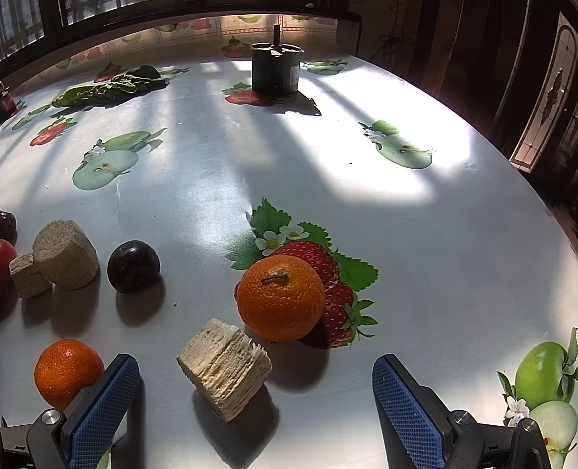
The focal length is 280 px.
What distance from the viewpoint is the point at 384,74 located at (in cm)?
33.7

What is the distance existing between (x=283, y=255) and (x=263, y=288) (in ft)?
0.06

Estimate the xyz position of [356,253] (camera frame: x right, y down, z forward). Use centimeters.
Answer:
(3.7, 1.0, 15.3)

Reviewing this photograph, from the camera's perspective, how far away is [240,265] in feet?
0.46

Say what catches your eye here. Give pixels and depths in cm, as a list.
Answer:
- stemmed orange (280,297): 9.9 cm
- cut cylinder (223,374): 7.7 cm

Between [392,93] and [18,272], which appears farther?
[392,93]

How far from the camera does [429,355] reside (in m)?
0.12

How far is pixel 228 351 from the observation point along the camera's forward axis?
8.1 centimetres

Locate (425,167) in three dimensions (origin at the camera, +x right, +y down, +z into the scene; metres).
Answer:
(0.118, -0.060, 0.220)

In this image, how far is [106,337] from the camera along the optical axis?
0.10 meters

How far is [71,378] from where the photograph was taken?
0.07 m

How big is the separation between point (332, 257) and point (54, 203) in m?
0.21

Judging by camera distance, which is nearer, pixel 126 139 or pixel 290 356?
pixel 290 356

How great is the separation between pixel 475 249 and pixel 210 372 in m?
0.18

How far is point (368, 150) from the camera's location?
0.771ft

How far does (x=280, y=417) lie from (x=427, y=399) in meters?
0.06

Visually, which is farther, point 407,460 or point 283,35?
point 283,35

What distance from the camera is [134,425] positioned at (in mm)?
81
